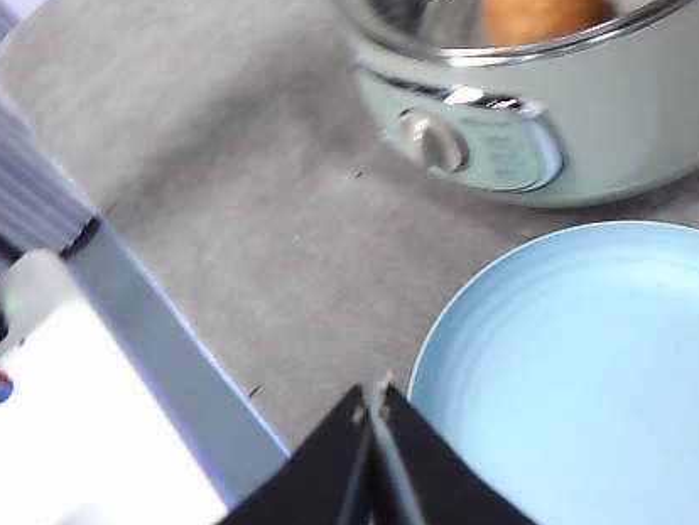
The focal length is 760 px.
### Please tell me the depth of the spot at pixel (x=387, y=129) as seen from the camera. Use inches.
16.4 inches.

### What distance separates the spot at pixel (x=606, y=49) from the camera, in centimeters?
31.3 centimeters.

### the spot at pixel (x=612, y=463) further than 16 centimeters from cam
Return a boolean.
True

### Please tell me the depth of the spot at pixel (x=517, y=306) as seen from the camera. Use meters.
0.404 meters.

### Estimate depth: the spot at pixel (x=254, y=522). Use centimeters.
8.5 centimeters.

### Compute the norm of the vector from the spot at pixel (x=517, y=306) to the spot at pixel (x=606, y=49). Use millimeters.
145 millimeters.

